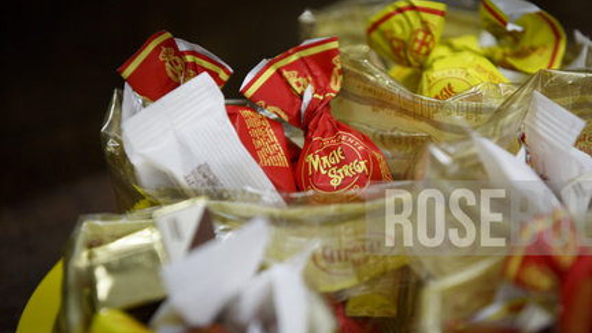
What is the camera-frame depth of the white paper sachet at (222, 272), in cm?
27.5
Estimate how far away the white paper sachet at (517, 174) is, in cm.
29.6
